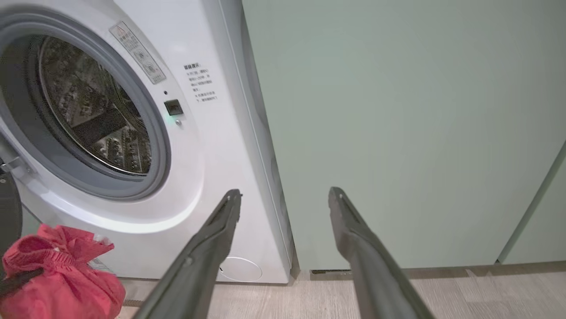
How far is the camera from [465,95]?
0.254 m

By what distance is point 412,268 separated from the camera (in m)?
0.447

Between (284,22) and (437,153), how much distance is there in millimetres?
264

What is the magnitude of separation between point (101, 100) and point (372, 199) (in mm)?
740

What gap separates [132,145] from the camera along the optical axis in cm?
64.1

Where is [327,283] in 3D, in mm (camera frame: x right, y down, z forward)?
(113, 304, 534)

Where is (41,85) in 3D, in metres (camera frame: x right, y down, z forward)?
(-0.474, -0.151, 0.398)

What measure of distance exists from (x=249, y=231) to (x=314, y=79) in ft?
0.998

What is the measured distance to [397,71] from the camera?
0.247 meters

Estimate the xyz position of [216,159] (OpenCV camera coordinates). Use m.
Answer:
(-0.100, -0.002, 0.334)

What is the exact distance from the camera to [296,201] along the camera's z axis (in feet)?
1.221

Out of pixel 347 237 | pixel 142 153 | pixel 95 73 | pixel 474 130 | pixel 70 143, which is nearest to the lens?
pixel 347 237

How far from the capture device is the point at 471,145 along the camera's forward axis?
28.8 centimetres

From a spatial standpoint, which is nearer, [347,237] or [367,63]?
[347,237]

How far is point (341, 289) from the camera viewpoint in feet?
1.691

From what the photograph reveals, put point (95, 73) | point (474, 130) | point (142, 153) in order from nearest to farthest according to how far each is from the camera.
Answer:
point (474, 130) → point (95, 73) → point (142, 153)

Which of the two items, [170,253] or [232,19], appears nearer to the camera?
[232,19]

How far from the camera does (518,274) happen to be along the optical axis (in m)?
0.464

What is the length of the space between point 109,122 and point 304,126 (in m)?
0.605

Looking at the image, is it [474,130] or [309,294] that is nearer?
[474,130]

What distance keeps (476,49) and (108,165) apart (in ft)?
2.297

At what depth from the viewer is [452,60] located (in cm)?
23.5

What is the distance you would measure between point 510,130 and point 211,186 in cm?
44.1
